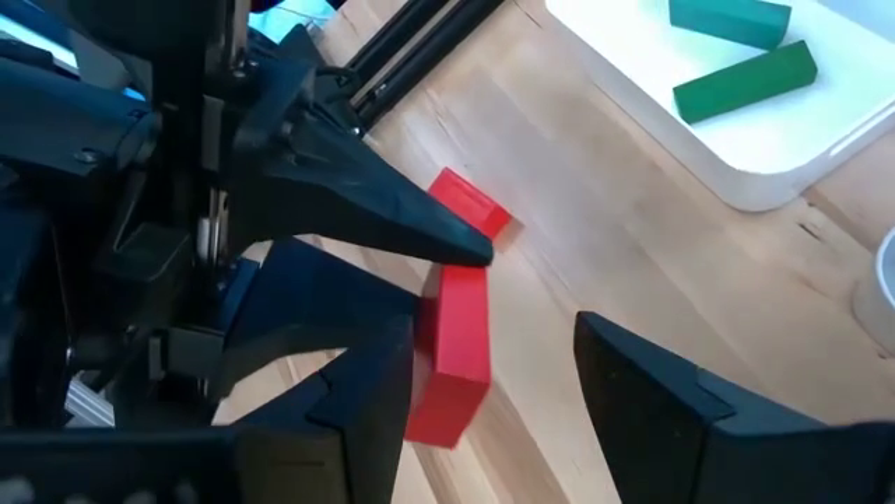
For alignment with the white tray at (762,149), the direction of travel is right.
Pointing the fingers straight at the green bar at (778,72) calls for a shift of 18.8 cm to the right and 6.3 cm up.
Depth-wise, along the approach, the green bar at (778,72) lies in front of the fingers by 20.3 cm.
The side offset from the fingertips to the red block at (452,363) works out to 1.1 cm to the left.
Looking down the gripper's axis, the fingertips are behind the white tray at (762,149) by 19.3 cm.
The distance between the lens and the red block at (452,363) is 11.2 cm.
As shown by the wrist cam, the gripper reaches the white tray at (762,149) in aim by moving up.
